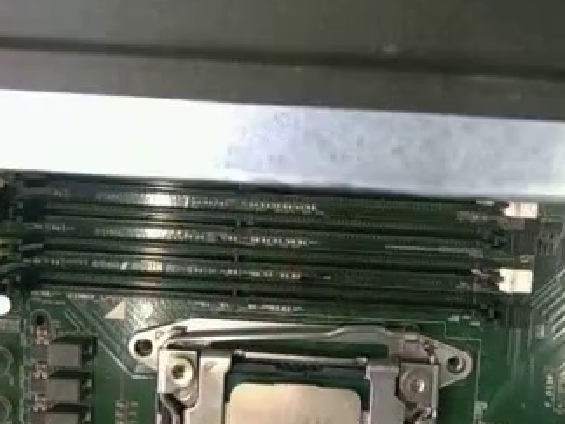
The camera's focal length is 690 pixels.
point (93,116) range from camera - 6.0 cm
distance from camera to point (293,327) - 21.1 cm
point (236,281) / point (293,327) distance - 2.2 cm
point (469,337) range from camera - 20.7 cm
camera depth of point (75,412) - 21.5 cm
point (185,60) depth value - 5.8 cm
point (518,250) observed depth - 19.6 cm
